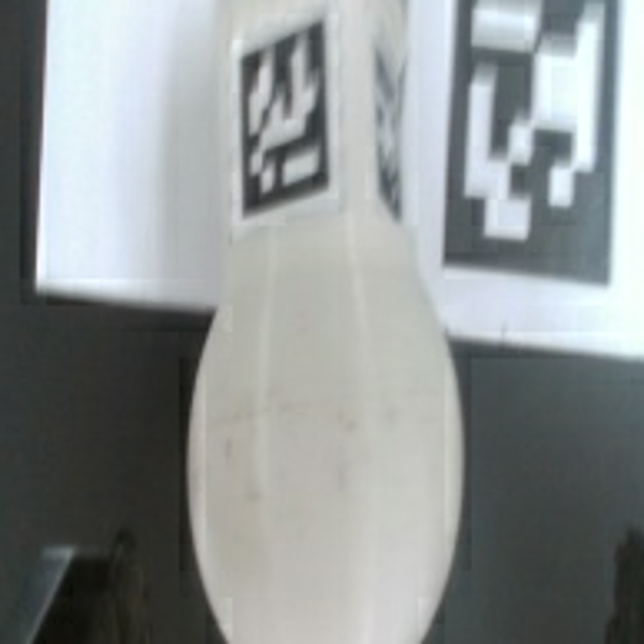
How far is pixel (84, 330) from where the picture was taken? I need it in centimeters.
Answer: 14.9 centimeters.
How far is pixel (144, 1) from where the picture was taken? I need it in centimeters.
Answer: 14.5 centimeters.
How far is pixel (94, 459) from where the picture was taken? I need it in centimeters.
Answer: 15.1 centimeters.
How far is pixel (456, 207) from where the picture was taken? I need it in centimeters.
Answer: 14.7 centimeters.
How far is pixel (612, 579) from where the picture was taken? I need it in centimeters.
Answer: 15.2 centimeters.
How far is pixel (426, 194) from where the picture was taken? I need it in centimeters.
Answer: 14.7 centimeters.
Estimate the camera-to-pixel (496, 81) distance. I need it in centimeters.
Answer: 14.5 centimeters.
